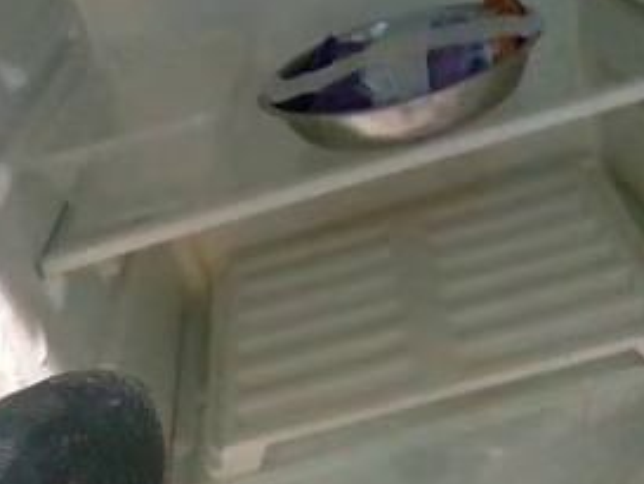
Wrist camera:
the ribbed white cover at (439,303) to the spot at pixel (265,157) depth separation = 13.3 cm
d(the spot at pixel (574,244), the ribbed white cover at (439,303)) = 10.6 cm
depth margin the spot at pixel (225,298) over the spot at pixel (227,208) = 23.3 cm
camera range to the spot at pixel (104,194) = 54.1 cm
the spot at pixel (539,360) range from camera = 58.1 cm
